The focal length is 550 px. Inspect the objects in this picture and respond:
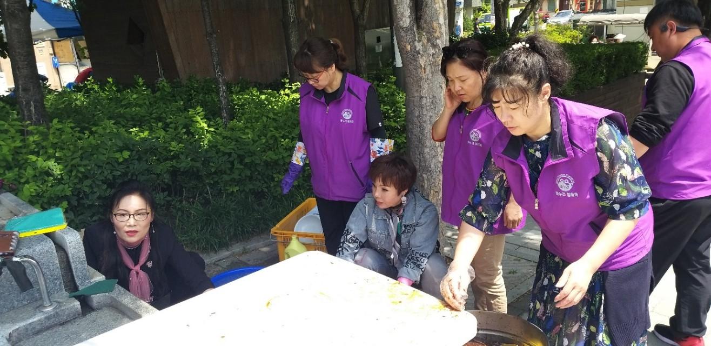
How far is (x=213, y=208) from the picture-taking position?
4.75 metres

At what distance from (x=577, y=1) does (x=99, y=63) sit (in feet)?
151

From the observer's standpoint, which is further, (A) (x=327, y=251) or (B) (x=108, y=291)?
(A) (x=327, y=251)

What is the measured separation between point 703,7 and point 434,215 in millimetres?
5955

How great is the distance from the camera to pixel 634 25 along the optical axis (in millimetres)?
31000

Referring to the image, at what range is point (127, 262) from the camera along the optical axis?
111 inches

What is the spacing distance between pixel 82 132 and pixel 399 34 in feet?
11.7

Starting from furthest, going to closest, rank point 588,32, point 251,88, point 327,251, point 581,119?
point 588,32, point 251,88, point 327,251, point 581,119

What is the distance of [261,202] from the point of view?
5090mm

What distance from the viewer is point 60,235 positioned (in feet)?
7.90

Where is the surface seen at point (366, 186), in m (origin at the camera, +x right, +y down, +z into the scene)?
(0.07, 0.08, 3.30)

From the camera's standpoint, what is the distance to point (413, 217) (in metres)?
2.86

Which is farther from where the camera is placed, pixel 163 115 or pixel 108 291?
pixel 163 115

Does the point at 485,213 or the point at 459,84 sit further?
the point at 459,84

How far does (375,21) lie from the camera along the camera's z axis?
11.6 meters

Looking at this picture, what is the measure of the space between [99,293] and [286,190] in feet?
4.65

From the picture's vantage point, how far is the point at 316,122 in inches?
128

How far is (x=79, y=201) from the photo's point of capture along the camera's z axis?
4.10 meters

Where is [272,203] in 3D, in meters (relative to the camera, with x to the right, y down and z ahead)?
(-0.78, 0.28, 5.12)

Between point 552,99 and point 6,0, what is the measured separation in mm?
4776

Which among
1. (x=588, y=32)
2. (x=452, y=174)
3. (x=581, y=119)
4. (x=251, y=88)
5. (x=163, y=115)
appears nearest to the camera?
(x=581, y=119)

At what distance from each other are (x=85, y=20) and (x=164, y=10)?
358 centimetres

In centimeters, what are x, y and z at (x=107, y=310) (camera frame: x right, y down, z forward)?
(-110, 61, 243)
